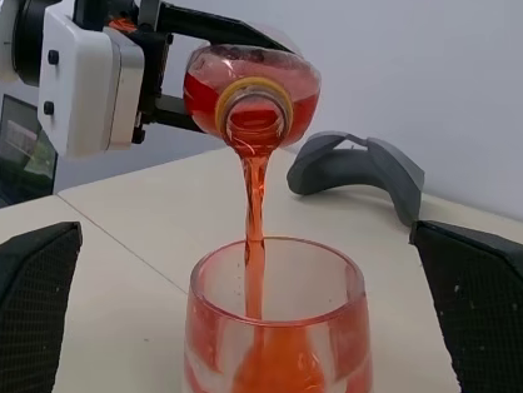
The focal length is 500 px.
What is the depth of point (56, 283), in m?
0.088
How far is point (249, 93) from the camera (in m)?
0.205
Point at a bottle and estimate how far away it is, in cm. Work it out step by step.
Pixel: (249, 95)
Edges: (184, 93), (313, 110)
Size in pixels = sqrt((313 - 184)^2 + (110 - 93)^2) = 130 px
Physical size ≈ 5.7 cm
Distance from the camera = focal length * physical size / size in pixels = 500 * 5.7 / 130 = 21.9 cm
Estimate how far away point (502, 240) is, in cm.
8.2
